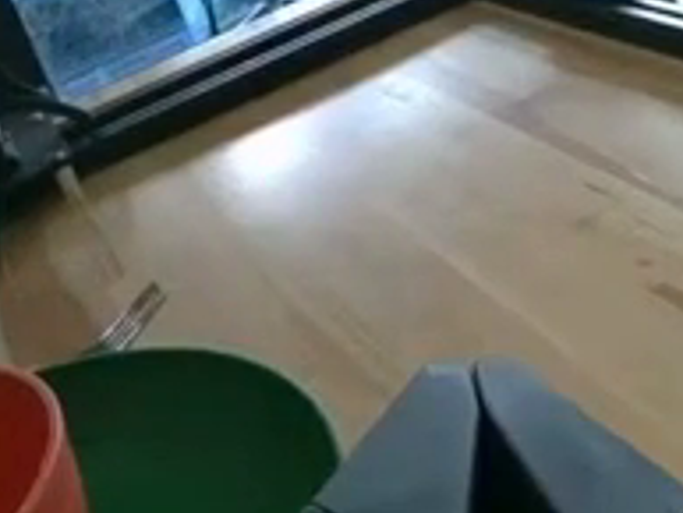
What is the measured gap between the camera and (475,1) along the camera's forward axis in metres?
0.808

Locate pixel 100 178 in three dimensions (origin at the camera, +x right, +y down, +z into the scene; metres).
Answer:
(-0.155, -0.051, 0.748)

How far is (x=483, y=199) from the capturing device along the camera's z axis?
1.784ft

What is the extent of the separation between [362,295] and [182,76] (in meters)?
0.369

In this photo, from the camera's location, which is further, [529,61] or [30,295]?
[529,61]

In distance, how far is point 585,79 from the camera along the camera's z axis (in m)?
0.625

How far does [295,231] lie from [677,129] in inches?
7.60

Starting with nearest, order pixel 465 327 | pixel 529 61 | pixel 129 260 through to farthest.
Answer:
pixel 465 327
pixel 129 260
pixel 529 61

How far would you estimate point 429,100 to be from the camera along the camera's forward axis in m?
0.675

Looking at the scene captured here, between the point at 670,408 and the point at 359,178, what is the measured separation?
0.896 ft

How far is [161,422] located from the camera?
0.430m

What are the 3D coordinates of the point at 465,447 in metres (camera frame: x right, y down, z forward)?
(0.009, 0.014, 0.085)

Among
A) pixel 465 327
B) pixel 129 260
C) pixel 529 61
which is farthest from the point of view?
pixel 529 61

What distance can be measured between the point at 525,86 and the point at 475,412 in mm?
575

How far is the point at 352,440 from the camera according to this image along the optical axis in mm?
415

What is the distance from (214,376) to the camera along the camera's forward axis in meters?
0.422

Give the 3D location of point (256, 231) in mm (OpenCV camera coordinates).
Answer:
(-43, -13, 597)

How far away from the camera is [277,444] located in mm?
386

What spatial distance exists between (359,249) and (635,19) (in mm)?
229

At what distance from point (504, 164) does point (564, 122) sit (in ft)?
0.150

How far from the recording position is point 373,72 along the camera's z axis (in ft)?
2.468

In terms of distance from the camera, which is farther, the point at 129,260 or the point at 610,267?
the point at 129,260
